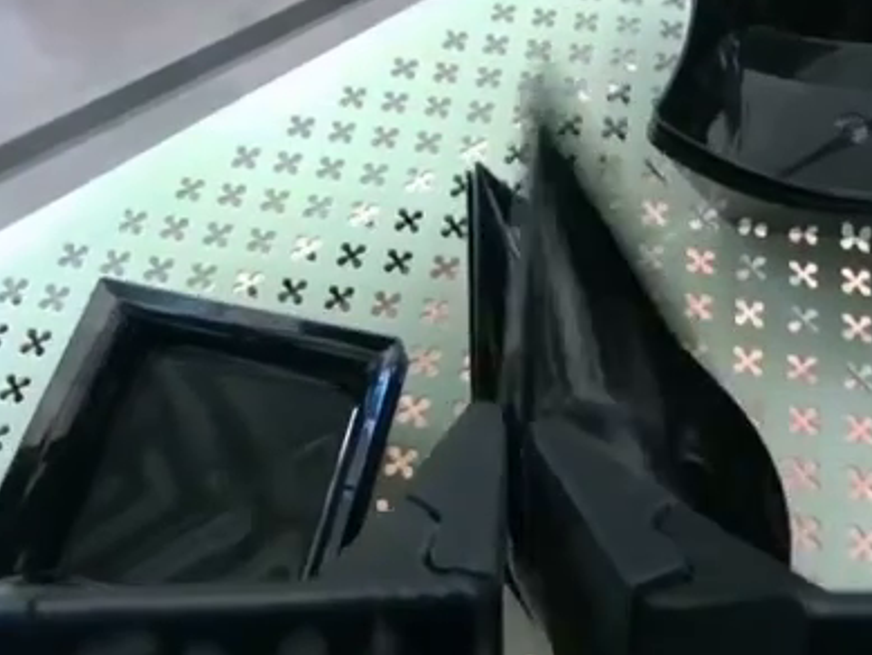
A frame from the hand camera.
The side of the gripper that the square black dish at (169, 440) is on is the left.
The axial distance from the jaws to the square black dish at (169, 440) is 0.032 metres.
